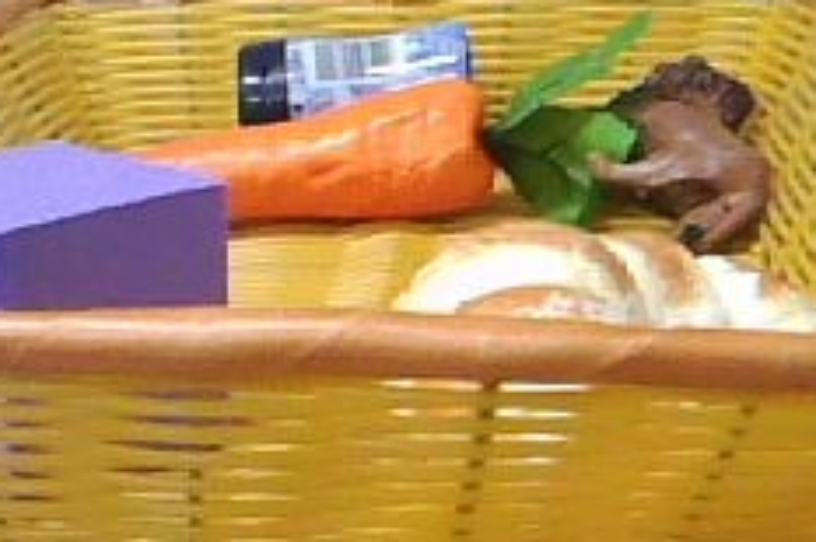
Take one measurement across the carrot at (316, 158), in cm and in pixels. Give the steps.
Physical size ≈ 3.2 cm
Edges: (308, 117), (330, 220)
Size in pixels = √((330 − 308)² + (220 − 117)²) = 105 px
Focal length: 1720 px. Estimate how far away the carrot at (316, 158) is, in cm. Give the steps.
Depth = focal length × physical size / size in pixels = 1720 × 3.2 / 105 = 52.4 cm
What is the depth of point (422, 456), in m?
0.27
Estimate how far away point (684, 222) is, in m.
0.50
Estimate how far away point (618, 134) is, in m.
0.51
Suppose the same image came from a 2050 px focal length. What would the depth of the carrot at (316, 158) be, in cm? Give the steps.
Depth = focal length × physical size / size in pixels = 2050 × 3.2 / 105 = 62.5 cm
